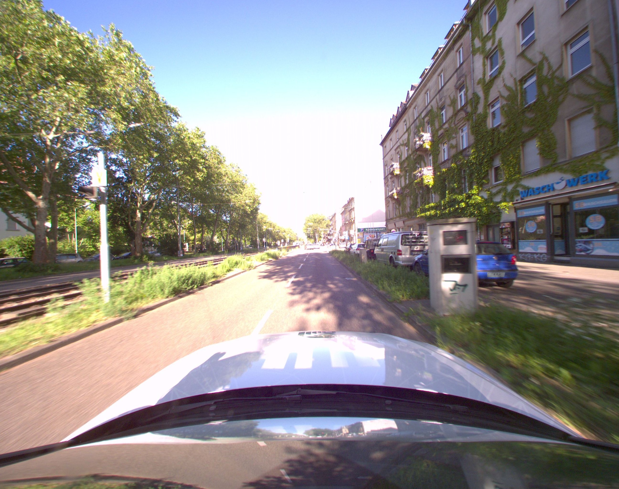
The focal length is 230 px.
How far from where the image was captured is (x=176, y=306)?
585 centimetres

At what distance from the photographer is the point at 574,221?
13414mm

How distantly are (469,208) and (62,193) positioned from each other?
43950 millimetres

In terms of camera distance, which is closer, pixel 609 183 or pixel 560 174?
pixel 609 183

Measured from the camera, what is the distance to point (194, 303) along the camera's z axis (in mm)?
6028

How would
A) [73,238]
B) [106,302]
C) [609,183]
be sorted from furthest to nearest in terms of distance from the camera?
[73,238]
[609,183]
[106,302]

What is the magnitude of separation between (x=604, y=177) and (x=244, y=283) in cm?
1555

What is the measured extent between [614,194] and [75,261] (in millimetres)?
37563

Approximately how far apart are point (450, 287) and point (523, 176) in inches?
554

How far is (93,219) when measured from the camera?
131 feet

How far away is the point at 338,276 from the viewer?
11.0m

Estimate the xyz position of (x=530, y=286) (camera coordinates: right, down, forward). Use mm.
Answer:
(6623, 1311, 7084)

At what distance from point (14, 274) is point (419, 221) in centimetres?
3465

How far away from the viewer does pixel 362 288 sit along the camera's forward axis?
8093 mm

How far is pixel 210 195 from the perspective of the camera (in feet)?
99.8

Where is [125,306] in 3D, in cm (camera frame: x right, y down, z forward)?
(-399, 133, 491)

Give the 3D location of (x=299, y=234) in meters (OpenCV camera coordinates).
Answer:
(-4.32, -2.44, 67.51)

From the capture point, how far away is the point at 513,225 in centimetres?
1419

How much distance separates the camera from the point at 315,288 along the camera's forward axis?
802 cm

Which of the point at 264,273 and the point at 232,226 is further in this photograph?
the point at 232,226

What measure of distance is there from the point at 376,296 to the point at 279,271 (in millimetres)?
7508

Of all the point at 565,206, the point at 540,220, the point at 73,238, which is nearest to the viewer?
the point at 565,206

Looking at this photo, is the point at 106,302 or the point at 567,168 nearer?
the point at 106,302
